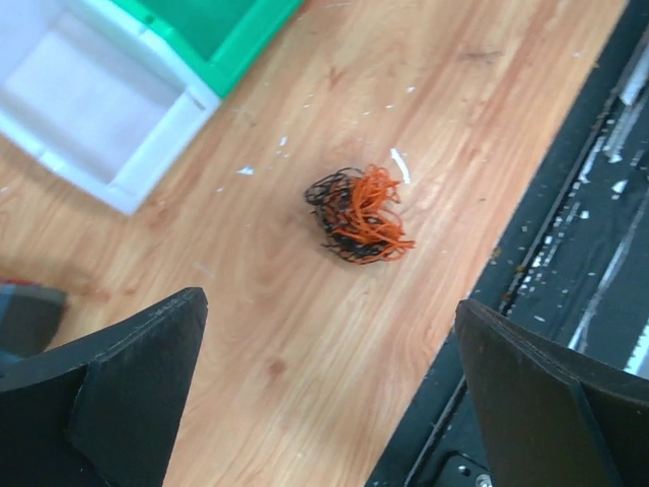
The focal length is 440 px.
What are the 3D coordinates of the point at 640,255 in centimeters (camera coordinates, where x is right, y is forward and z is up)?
(29.0, 39.3, -1.1)

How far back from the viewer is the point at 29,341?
0.955ft

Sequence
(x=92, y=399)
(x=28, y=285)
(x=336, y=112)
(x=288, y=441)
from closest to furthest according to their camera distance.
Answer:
1. (x=92, y=399)
2. (x=28, y=285)
3. (x=288, y=441)
4. (x=336, y=112)

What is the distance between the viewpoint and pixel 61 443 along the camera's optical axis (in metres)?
0.07

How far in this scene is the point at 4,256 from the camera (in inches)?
14.67

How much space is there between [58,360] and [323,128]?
1.108 ft

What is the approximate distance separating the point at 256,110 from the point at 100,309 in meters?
0.22

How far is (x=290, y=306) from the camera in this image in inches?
14.94

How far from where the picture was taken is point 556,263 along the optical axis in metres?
0.39

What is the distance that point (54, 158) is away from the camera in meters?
0.30

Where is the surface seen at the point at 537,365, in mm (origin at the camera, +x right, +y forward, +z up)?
(43, 87, -25)

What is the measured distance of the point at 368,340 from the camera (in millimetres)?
380

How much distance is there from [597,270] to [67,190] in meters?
0.48

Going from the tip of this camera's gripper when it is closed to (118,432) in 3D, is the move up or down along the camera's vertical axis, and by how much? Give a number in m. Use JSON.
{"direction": "down", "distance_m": 0.019}

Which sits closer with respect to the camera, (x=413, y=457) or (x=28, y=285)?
(x=28, y=285)

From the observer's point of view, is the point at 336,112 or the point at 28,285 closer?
the point at 28,285

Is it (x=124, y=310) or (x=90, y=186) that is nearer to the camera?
(x=90, y=186)

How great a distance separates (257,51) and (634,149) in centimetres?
35.6

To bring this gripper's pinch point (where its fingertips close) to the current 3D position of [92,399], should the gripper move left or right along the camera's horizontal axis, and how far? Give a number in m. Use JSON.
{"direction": "left", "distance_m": 0.045}

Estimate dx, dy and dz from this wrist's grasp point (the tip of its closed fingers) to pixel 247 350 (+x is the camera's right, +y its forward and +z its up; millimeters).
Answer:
(-67, 226, -72)

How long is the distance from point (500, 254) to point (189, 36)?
342 mm

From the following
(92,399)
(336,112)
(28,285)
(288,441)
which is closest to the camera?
(92,399)

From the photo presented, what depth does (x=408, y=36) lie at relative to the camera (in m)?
0.40

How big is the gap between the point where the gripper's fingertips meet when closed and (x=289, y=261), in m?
0.24

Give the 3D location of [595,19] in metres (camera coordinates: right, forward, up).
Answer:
(0.261, 0.414, 0.215)

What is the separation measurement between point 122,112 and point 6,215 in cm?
13.2

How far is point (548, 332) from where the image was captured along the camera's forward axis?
15.24 inches
